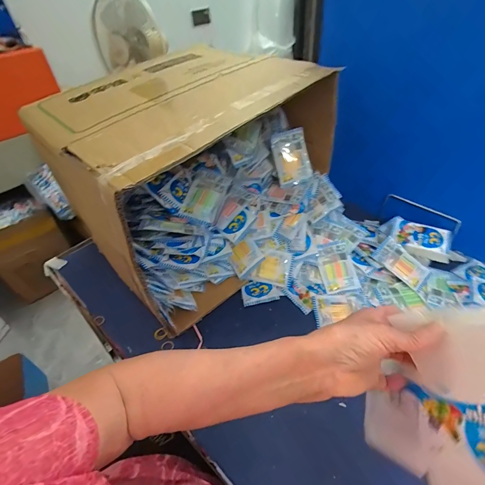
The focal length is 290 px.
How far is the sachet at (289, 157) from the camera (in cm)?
58.2
